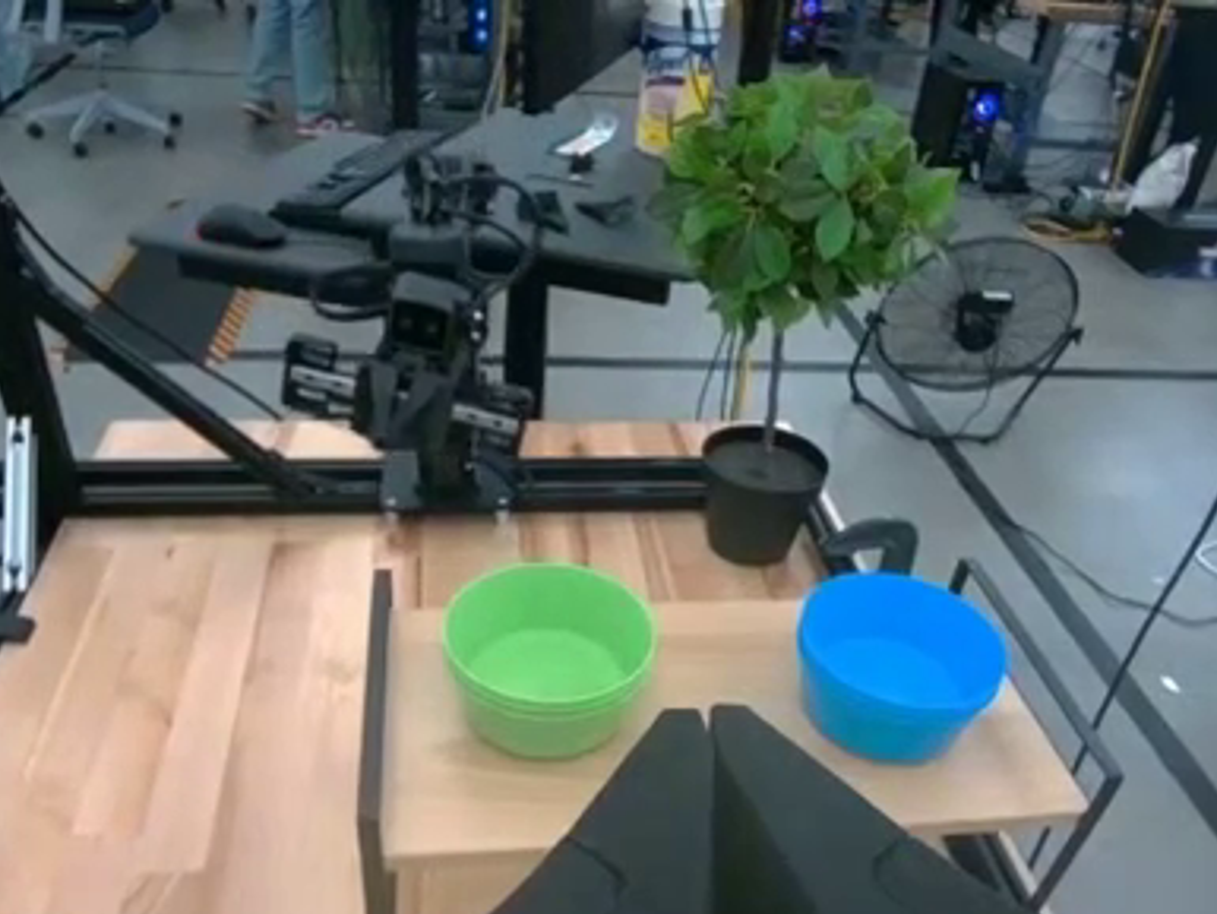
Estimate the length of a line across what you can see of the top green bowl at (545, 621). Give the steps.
True size ≈ 11.9 cm
Edges: (447, 637), (652, 637)
Size in pixels = 652 − 447 = 205 px
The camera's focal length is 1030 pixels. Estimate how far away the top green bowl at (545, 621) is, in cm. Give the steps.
Depth = focal length × true size ÷ size in pixels = 1030 × 11.9 ÷ 205 = 59.8 cm
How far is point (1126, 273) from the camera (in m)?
4.115
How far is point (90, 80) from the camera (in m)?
4.656
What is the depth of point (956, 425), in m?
2.964
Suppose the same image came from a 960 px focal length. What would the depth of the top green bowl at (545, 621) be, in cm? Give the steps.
Depth = focal length × true size ÷ size in pixels = 960 × 11.9 ÷ 205 = 55.7 cm
